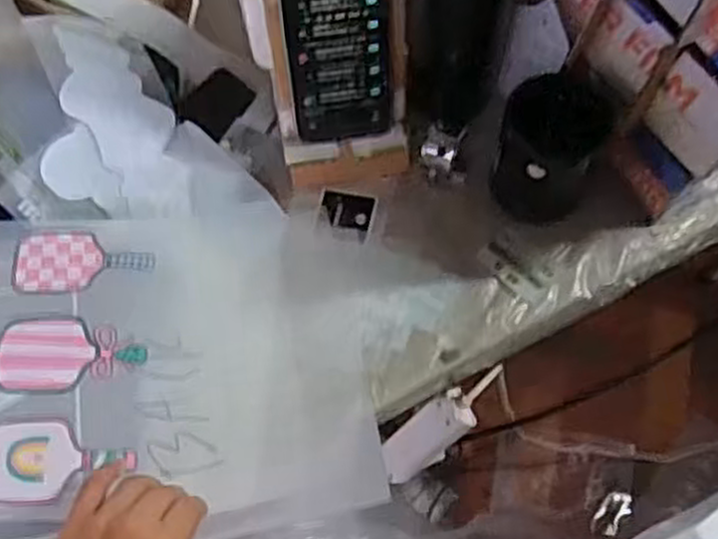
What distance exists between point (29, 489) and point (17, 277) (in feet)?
0.60

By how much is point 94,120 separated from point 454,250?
0.34 meters

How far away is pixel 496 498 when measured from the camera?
135.6 cm

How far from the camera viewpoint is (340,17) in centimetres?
60.1

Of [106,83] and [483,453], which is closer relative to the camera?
[106,83]

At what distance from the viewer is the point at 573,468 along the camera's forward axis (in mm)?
1376

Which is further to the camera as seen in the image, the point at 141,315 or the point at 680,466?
the point at 680,466

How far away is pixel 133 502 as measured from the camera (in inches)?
19.94

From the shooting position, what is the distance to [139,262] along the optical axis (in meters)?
0.67

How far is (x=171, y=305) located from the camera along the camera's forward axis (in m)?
0.66

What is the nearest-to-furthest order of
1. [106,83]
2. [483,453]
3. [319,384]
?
[319,384]
[106,83]
[483,453]

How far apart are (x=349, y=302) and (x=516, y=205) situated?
16.8cm

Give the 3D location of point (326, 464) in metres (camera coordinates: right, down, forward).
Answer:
(-0.026, 0.154, 0.611)

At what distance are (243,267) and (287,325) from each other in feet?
0.22

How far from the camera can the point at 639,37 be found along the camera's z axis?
0.61 meters

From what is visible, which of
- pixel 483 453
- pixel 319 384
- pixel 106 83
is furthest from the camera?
pixel 483 453

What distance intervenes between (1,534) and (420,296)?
379mm

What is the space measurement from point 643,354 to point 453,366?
3.121ft

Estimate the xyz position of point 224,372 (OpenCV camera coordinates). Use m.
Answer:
(-0.110, 0.084, 0.640)

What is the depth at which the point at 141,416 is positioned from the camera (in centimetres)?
60.7

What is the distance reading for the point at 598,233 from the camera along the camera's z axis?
2.260 feet

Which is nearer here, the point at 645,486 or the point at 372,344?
the point at 372,344

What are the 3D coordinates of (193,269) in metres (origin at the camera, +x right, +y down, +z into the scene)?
(-0.142, 0.001, 0.679)
